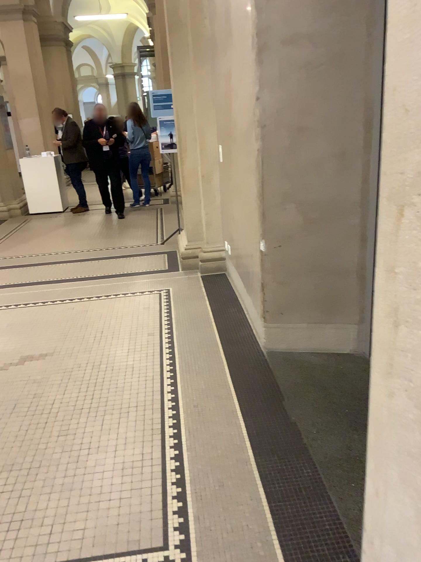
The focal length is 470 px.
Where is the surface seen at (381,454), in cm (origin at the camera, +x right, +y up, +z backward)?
(34, -35, -94)

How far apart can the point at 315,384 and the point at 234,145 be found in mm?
1870

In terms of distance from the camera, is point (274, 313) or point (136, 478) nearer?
point (136, 478)

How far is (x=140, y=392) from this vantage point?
2.70 m

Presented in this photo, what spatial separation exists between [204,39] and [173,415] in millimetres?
3109

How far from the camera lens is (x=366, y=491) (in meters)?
1.04

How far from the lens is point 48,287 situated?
181 inches

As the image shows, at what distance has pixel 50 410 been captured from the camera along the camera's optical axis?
258cm

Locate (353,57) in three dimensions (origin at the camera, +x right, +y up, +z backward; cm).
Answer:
(74, 116, -243)

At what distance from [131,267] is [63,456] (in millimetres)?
2934

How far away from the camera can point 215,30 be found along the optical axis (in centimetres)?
367

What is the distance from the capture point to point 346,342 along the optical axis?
9.80ft

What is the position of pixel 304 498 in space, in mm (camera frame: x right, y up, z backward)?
(377, -882, -1881)

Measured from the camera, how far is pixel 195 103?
4367 mm

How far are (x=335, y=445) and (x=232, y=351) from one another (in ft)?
3.49

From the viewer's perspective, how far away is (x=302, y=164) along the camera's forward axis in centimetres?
265

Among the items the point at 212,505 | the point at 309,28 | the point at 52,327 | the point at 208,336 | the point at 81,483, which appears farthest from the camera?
the point at 52,327

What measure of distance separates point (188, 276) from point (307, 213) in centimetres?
209

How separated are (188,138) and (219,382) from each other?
272cm

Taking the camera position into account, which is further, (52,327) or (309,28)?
(52,327)

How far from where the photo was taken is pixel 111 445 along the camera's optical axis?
2.27 m

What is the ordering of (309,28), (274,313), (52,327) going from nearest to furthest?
(309,28)
(274,313)
(52,327)

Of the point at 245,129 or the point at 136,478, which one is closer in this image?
the point at 136,478
